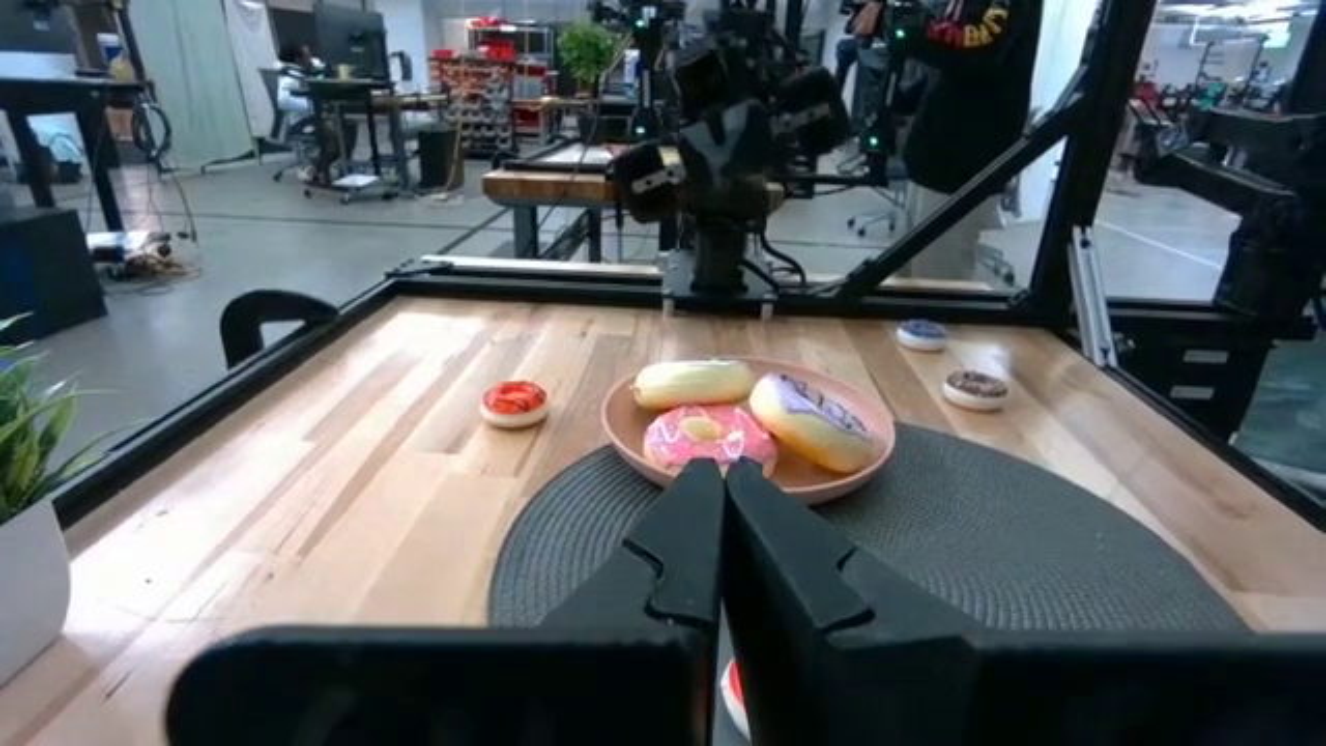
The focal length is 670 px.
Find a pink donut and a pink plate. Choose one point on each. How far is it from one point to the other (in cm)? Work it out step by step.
Pink donut: at (715, 432), depth ≈ 40.9 cm
Pink plate: at (809, 479), depth ≈ 40.2 cm
Difference across the image ≈ 6.2 cm
Depth difference = 40.9 − 40.2 = 0.7 cm
Total distance = √(difference across the image² + depth difference²) = √(6.2² + 0.7²) = 6.2 cm
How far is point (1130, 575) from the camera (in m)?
0.347
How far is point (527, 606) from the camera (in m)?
0.307
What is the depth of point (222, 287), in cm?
297.7
